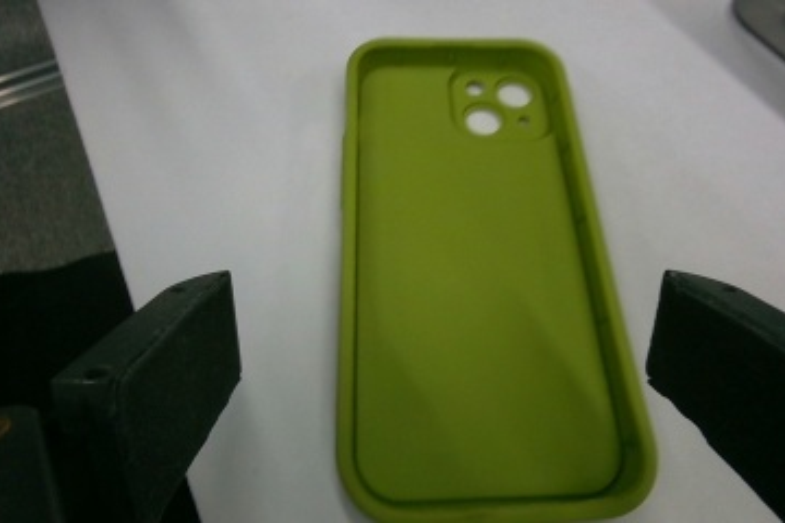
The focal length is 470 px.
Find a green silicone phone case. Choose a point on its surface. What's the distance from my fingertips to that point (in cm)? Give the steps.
Where the fingertips would meet: pixel (439, 297), depth ≈ 11.2 cm
Green silicone phone case: pixel (487, 295), depth ≈ 14.2 cm
Forward = object depth - fingertip depth = 14.2 - 11.2 = 3.0 cm
Right of the fingertips ≈ 1.7 cm
Down from the fingertips ≈ 0.2 cm
Total distance = sqrt(forward^2 + right^2 + down^2) = sqrt(3.0^2 + 1.7^2 + 0.2^2) = 3.5 cm
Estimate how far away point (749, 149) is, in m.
0.168
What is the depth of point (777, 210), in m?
0.157
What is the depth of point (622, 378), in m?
0.126
